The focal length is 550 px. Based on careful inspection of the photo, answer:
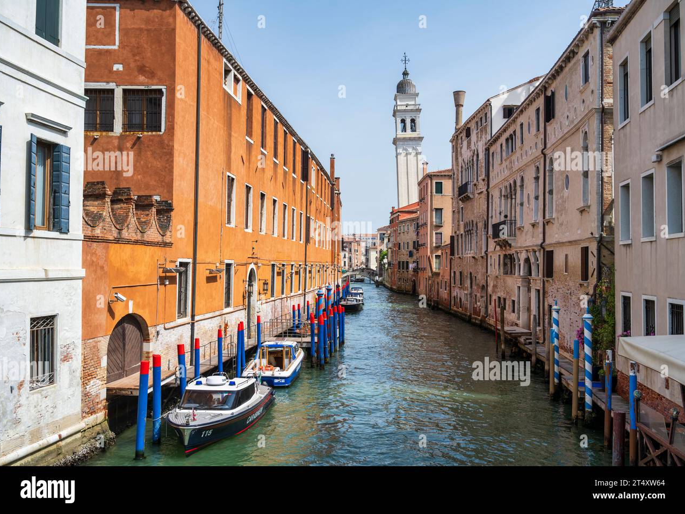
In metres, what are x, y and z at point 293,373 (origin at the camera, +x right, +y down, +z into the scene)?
(-1.47, 3.53, 16.64)

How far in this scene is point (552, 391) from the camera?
14536 millimetres

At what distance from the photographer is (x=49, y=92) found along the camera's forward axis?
835cm

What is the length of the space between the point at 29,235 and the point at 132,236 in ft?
10.6

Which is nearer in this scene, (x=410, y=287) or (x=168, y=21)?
(x=168, y=21)

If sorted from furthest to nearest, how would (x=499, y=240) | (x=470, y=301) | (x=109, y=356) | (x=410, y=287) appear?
(x=410, y=287) → (x=470, y=301) → (x=499, y=240) → (x=109, y=356)

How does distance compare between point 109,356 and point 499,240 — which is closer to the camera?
point 109,356

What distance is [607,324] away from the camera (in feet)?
42.8

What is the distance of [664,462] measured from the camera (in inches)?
312

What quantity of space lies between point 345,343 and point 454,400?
37.8 feet

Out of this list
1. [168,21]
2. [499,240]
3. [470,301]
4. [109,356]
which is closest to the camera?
[109,356]

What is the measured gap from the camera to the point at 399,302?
5293cm

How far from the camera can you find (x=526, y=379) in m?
17.0

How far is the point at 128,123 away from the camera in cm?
1398

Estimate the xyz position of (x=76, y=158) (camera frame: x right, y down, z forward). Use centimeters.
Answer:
(-435, -161, 900)

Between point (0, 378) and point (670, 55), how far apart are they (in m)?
11.5

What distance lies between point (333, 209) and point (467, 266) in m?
17.0

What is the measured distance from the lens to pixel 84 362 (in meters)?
9.30

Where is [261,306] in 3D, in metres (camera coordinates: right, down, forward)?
(-3.19, 1.97, 21.81)

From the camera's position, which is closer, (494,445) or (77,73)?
(77,73)

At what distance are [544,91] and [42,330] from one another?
59.0 ft

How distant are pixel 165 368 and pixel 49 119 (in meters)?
6.61

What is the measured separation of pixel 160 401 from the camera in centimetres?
1077
